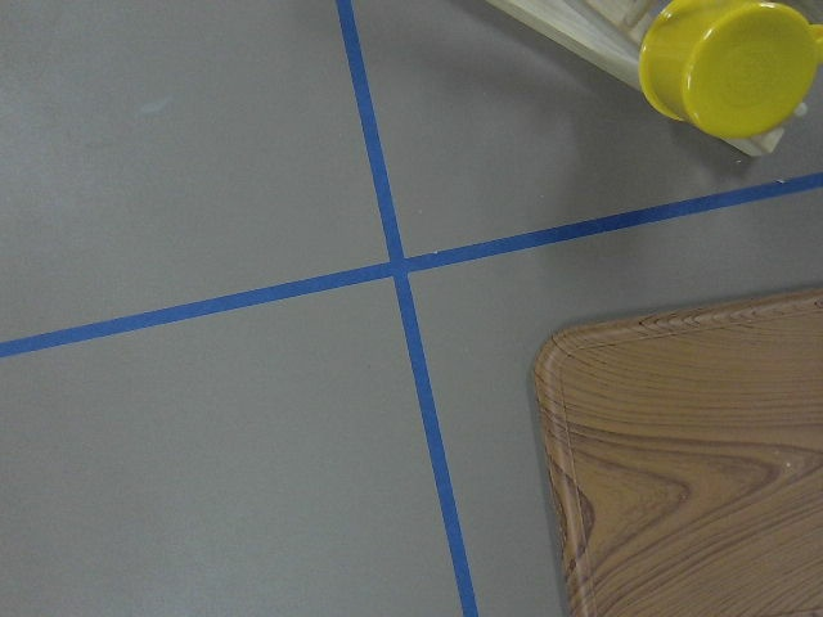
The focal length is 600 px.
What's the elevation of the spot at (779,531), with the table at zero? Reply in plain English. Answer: Its height is 17 mm.
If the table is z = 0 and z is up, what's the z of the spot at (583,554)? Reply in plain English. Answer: Its height is 16 mm.
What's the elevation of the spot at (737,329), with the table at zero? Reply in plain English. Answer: Its height is 15 mm.
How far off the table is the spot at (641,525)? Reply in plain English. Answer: Its height is 16 mm.
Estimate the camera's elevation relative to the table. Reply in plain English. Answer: The camera is at 407 mm.
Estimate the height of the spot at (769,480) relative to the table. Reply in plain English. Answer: Its height is 17 mm.
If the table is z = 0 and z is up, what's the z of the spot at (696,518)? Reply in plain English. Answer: It's 17 mm up.
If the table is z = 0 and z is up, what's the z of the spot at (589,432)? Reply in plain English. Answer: Its height is 15 mm.
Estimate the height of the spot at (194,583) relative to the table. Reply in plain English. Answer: Its height is 0 mm.
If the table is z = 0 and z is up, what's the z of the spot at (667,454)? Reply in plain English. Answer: Its height is 16 mm.
